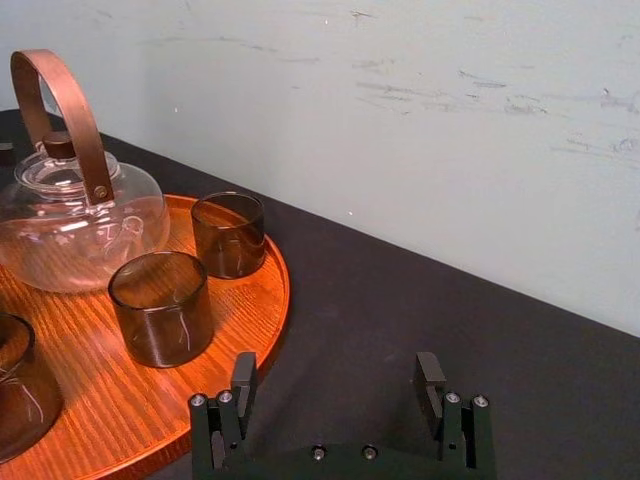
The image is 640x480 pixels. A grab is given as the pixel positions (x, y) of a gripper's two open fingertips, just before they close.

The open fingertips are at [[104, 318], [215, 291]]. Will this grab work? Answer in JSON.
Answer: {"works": true}

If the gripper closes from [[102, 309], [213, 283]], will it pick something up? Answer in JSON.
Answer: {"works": true}

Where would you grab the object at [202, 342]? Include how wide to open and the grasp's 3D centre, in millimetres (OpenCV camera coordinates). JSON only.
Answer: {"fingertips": [[99, 323], [222, 296]], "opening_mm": 88, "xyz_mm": [-119, 47, 295]}

